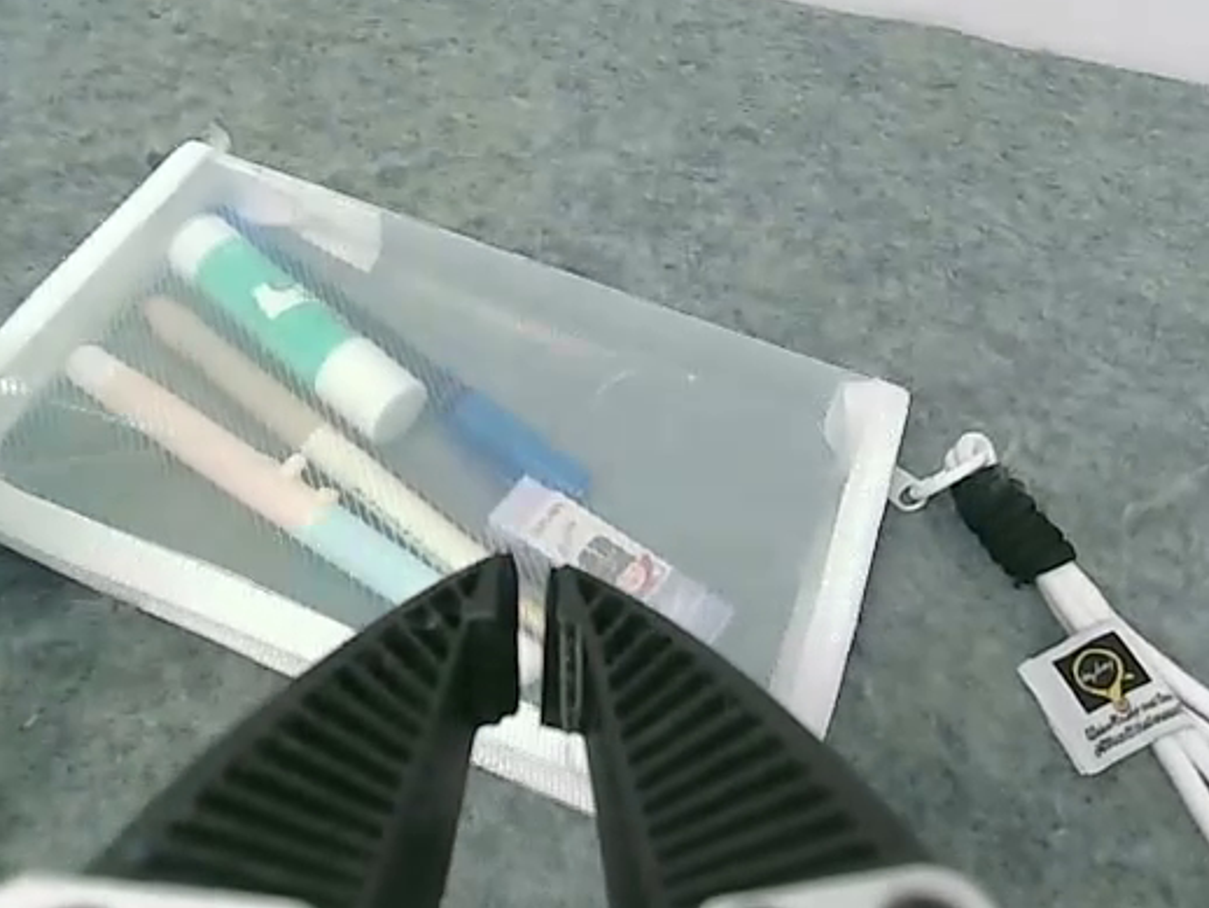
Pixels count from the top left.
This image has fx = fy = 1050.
Q: Measure the width of the green stick at 295,323 from the image. Use a full sentence.
A: The physical width of the green stick at 295,323 comes out to 0.8 inches.
Q: Camera-to-green stick at 295,323 range? Use a full sentence.
A: The green stick at 295,323 is at a depth of 11.4 inches.
Q: Need depth of the white tag at 1102,680 from the camera. Use a full sentence.
A: The camera depth at the white tag at 1102,680 is 10.0 inches.
Q: Determine the distance from the pouch at 647,414 to the white tag at 1102,680. Reply in plain English.
A: Straight-line distance, the pouch at 647,414 to the white tag at 1102,680: 5.1 inches.
